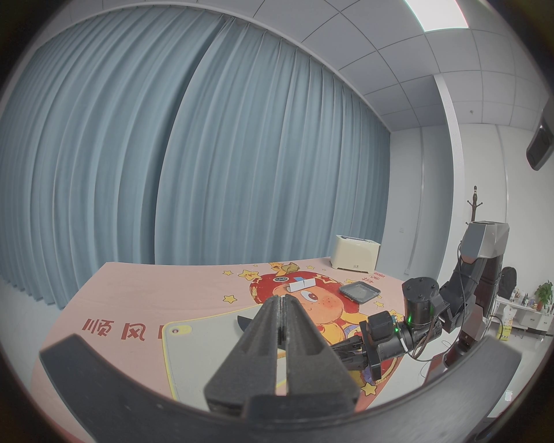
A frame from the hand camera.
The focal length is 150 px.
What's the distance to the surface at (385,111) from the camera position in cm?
178.9cm
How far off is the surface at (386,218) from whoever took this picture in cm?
238.0cm
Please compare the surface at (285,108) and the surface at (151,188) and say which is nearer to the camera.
The surface at (151,188)
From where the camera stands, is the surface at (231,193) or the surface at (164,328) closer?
The surface at (164,328)
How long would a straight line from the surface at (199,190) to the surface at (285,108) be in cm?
99.0cm
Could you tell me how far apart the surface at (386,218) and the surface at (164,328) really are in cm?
314.1cm
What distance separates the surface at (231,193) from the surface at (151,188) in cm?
53.1cm
